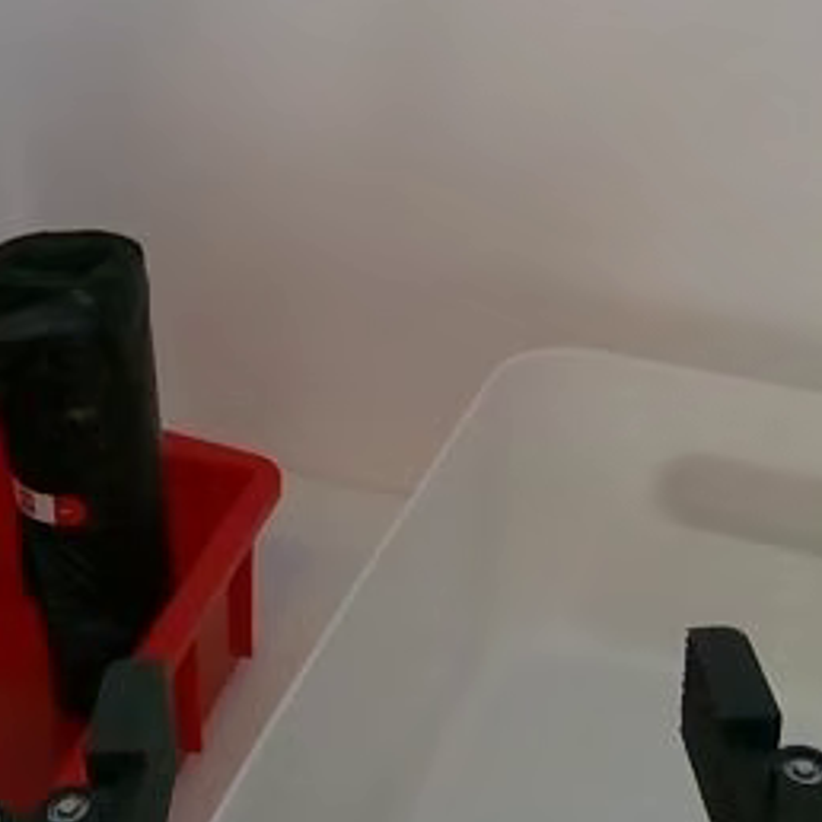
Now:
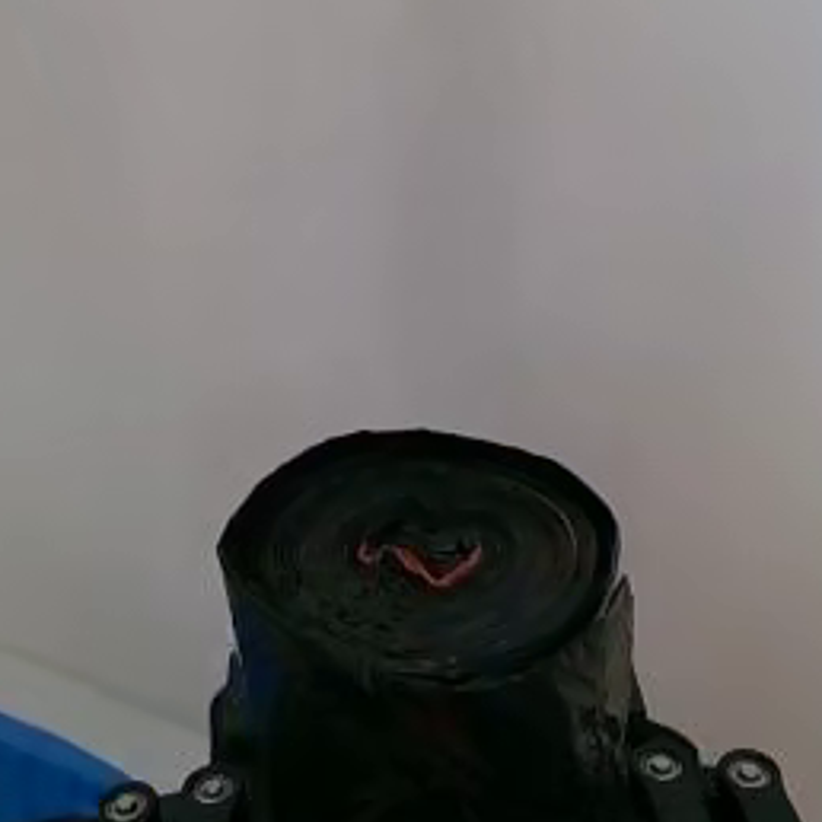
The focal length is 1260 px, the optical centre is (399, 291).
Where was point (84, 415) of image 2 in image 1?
out of view
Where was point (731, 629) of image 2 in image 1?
[233, 186]
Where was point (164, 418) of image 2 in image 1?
out of view
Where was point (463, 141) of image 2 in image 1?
out of view
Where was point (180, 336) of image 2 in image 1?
out of view
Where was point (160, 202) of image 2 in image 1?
out of view
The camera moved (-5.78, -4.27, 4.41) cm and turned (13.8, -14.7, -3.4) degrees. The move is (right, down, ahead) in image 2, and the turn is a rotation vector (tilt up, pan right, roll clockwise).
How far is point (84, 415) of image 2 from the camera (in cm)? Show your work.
Same point in image 1: out of view, so can't triangulate
Depth by eye ~ 60.5 cm
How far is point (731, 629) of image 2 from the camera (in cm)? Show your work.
Same point in image 1: (233, 186)
Lens distortion: small
Corrected for the turn = (233, 186) rotated by (-13.8, 14.7, 3.4) degrees = (557, 493)
Parallax in x = 557 - 731 = -174 px
Pixels from centre = 557 - 399 = 158 px
Depth = (focal length * move right - pixels from centre * move ahead) / parallax = (1260 * (-5.78) - 158 * 4.41) / (-174) = (-7282.8 - 696.78) / (-174) = -7979.58 / (-174) = 45.9 cm
